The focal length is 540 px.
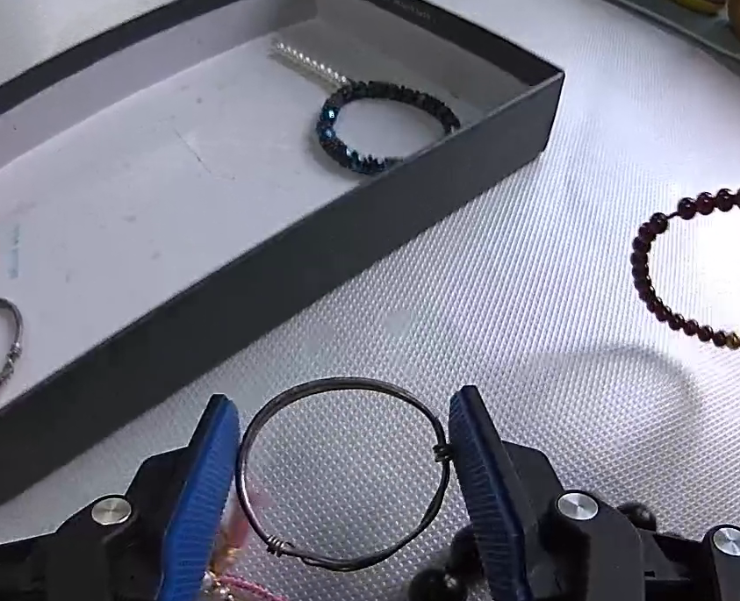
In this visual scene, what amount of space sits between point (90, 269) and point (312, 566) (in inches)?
5.10

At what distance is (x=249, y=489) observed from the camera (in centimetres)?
14.1

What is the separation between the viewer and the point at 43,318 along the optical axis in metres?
0.17

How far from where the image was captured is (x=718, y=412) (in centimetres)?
15.0

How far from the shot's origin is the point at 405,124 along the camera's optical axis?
0.22 m

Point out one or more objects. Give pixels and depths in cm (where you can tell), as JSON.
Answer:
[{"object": "thin wire bangle", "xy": [348, 384]}, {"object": "blue-black bracelet", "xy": [387, 128]}, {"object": "dark box", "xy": [260, 299], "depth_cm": 15.1}]

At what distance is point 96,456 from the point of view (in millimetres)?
143

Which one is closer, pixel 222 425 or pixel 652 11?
pixel 222 425

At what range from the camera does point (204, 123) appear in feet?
0.74

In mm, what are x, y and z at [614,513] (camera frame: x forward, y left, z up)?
(75, -39, -34)

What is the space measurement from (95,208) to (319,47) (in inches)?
5.72

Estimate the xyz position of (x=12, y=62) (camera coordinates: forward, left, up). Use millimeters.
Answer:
(284, 244, 161)

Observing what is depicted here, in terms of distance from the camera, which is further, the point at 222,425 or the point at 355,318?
the point at 355,318

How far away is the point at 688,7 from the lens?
323 millimetres

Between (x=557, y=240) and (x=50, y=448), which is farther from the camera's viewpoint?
(x=557, y=240)

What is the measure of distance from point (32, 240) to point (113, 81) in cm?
9.7

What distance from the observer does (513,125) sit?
0.594 feet

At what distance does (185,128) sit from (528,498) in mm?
210
